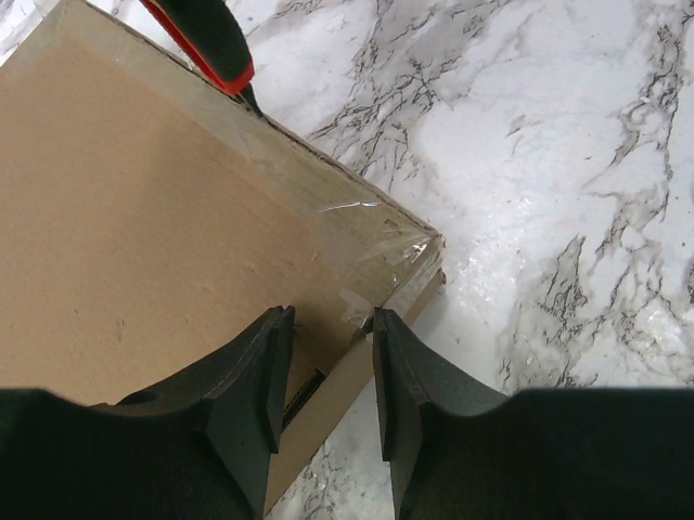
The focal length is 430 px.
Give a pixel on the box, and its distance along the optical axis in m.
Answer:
(141,217), 0.182 m

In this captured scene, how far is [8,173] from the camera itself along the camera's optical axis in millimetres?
210

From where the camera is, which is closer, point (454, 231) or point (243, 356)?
point (243, 356)

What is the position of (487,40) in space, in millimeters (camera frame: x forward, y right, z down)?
(239, 78, -128)

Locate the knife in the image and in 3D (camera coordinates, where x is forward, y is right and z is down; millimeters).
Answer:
(206, 38), at (130, -44, -70)

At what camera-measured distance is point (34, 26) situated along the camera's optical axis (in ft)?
1.15

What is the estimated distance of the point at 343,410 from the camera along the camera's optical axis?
192 mm

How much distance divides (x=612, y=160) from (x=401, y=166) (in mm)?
102

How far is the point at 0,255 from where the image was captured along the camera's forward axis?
19.6cm

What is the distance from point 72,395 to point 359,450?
0.402ft

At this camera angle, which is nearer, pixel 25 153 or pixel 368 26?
pixel 25 153

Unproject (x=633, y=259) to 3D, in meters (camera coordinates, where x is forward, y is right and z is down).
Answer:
(0.189, 0.127, -0.003)

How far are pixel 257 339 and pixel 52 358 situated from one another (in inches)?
4.69

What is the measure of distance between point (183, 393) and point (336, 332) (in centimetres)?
7.7

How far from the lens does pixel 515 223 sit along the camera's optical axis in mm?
206

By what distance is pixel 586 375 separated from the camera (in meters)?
0.18

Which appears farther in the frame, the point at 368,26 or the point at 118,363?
the point at 368,26

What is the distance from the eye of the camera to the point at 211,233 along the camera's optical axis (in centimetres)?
17.2

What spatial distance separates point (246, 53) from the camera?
5.71 inches
